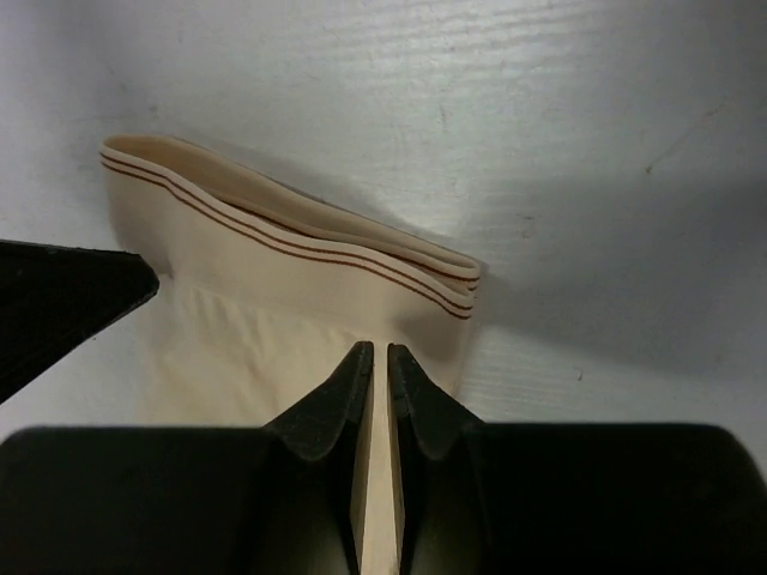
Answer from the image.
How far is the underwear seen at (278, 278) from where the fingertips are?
Approximately 44 mm.

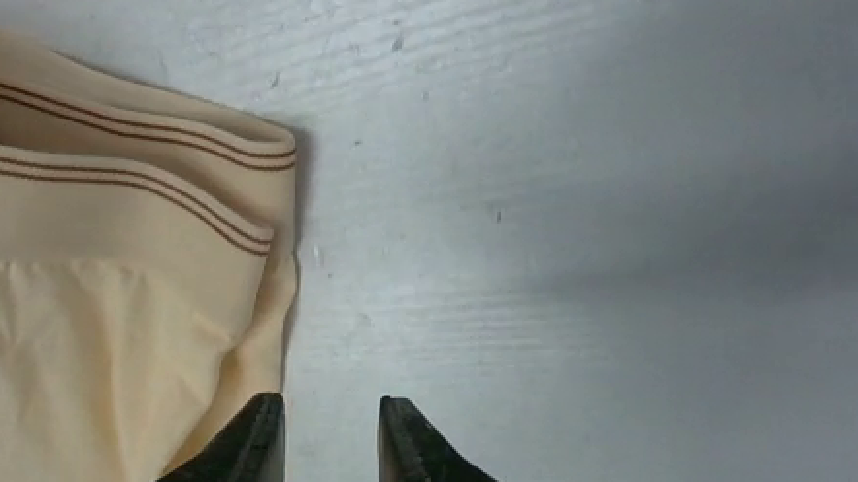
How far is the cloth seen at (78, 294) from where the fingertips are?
Approximately 115 mm.

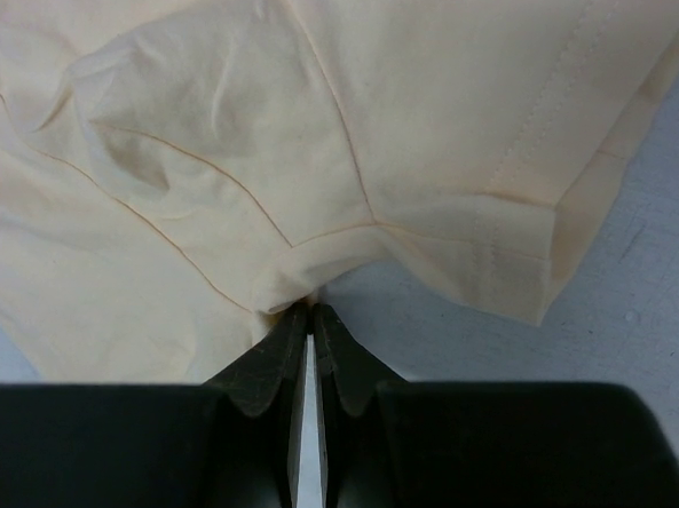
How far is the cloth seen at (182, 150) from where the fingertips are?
Approximately 63 mm.

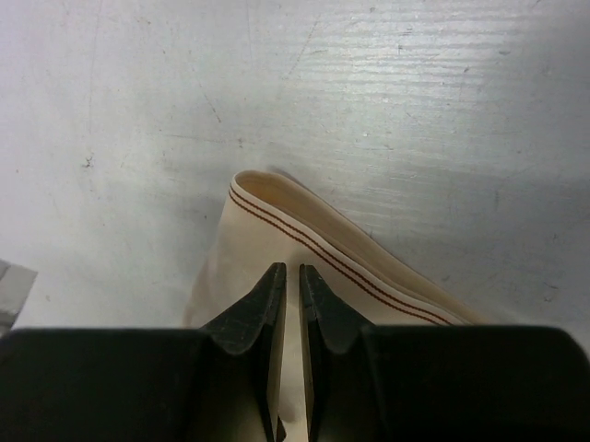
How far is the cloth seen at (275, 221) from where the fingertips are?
Approximately 21 mm.

